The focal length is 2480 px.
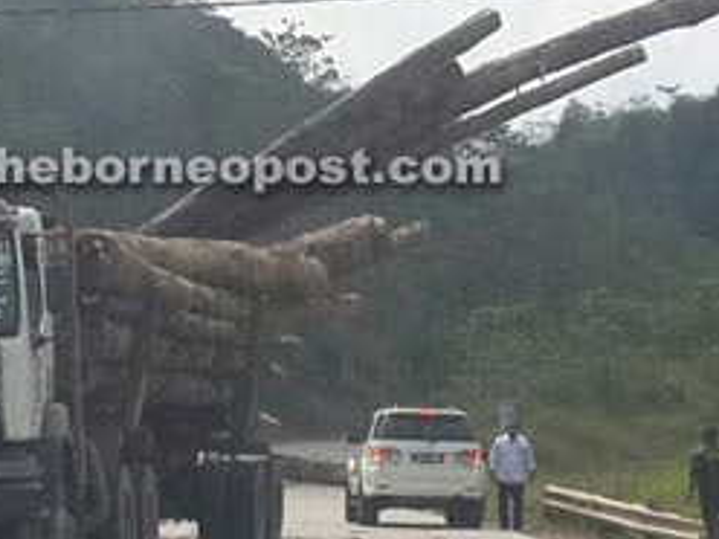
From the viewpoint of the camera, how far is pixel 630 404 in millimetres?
68937

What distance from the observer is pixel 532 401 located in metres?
69.8

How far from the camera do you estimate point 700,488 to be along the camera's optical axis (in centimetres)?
2593

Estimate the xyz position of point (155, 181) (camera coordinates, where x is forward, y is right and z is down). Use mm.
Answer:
(43787, -3612, -1561)

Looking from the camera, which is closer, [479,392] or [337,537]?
[337,537]

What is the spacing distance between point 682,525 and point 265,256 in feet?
19.1

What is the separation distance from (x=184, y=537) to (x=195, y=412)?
16.4 feet

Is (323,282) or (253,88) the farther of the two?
(253,88)

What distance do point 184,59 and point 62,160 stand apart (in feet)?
105

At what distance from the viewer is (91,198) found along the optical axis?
61.7 meters

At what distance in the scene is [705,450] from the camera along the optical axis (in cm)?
2595

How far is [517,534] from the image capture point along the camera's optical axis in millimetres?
34777

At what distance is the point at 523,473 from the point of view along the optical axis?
35.2 metres

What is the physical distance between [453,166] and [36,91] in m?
39.4

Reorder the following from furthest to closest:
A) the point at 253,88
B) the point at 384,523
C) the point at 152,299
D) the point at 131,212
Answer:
the point at 253,88
the point at 131,212
the point at 384,523
the point at 152,299

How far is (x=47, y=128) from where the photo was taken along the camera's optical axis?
69.5 m

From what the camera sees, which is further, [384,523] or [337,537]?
[384,523]

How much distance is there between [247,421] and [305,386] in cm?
4951

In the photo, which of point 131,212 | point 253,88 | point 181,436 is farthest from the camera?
point 253,88

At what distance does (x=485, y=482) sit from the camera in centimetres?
3722

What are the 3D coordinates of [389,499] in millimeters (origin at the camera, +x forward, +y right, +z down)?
(35995, 434, 3317)

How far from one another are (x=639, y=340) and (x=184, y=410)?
5209 cm

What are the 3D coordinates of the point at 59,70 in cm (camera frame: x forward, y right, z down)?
(7398, -899, -595)
